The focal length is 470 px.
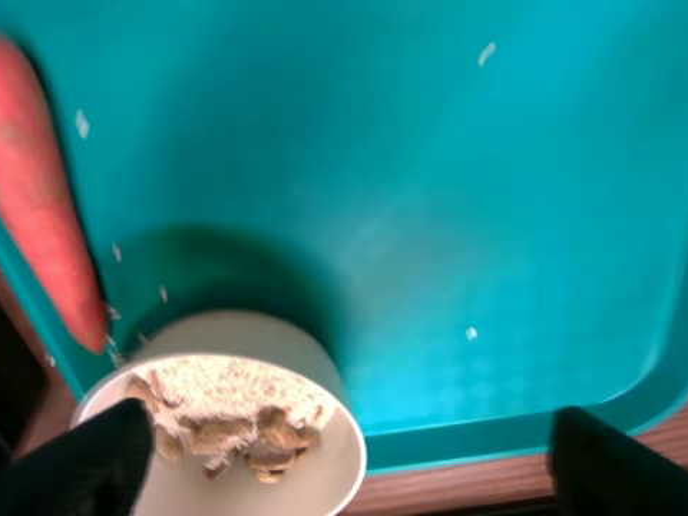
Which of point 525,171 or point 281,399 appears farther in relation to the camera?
point 281,399

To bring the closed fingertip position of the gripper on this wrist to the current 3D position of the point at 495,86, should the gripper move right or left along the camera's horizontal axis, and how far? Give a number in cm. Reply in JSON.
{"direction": "right", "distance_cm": 5.5}

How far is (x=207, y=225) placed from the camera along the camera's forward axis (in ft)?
0.641

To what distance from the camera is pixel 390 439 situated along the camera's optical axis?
258 millimetres

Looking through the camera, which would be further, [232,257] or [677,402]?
[677,402]

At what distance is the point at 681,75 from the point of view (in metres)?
0.170

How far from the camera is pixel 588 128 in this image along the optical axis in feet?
0.587

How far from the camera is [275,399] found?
21.9cm

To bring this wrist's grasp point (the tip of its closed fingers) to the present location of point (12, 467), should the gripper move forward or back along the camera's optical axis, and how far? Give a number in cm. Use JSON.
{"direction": "back", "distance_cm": 3.0}

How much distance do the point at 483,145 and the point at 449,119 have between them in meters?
0.018

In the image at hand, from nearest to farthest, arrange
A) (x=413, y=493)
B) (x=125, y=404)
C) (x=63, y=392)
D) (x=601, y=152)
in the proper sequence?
(x=125, y=404) → (x=601, y=152) → (x=63, y=392) → (x=413, y=493)

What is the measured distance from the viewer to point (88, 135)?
0.579ft

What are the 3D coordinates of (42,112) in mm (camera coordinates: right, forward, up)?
(-102, 158, 49)

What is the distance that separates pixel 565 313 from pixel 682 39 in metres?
0.121

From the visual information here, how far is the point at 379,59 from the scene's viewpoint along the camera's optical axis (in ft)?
0.544

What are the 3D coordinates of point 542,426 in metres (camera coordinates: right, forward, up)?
(0.109, 0.251, -0.092)

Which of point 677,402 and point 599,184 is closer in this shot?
point 599,184

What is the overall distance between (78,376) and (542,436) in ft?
0.776

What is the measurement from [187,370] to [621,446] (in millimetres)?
174

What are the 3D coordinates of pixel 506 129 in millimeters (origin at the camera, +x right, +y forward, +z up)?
(63, 179, 50)

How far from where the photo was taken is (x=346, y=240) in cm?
20.0

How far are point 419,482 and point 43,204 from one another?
0.813 ft

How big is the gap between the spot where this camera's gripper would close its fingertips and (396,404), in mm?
162

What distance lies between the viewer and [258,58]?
0.165 meters

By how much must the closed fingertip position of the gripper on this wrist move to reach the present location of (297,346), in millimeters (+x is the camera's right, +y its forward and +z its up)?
(-20, 99, -3)

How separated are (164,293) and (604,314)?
208mm

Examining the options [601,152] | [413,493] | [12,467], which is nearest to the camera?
[12,467]
